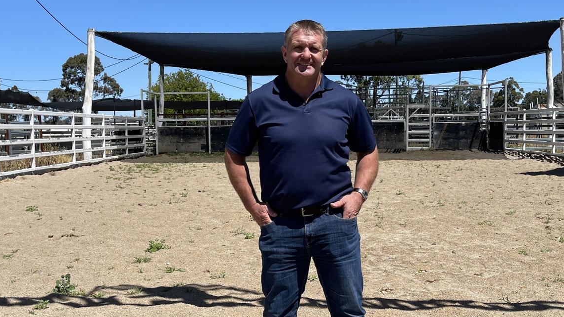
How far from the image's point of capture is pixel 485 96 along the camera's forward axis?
20.8 meters

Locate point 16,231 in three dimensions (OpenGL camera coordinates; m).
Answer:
(-3.12, -0.86, -6.11)

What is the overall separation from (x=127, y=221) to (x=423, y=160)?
1023cm

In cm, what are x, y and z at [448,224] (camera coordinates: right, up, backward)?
(207, -82, -631)

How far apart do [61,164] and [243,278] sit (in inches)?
369

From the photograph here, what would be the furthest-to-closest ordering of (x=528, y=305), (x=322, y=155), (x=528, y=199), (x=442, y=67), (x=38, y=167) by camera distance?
1. (x=442, y=67)
2. (x=38, y=167)
3. (x=528, y=199)
4. (x=528, y=305)
5. (x=322, y=155)

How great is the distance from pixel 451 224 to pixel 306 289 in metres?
2.88

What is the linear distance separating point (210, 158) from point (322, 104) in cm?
1469

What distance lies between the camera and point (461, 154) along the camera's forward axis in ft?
54.1

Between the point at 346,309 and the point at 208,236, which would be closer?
the point at 346,309

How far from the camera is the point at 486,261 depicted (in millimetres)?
4728

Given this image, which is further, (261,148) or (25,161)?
(25,161)

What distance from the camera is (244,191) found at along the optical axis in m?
2.35

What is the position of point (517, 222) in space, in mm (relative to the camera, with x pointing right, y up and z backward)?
(2912, -791, -6267)

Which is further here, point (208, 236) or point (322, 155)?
point (208, 236)

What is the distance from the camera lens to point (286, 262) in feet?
7.33

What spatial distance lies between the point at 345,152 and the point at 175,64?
17.9m

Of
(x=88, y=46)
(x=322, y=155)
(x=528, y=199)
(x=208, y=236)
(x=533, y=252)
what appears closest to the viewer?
(x=322, y=155)

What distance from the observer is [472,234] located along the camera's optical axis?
577 centimetres

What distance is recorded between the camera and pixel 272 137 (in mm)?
2205

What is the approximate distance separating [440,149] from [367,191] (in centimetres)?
1646

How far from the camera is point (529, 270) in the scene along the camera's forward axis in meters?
4.43

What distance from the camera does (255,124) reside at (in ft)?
7.53
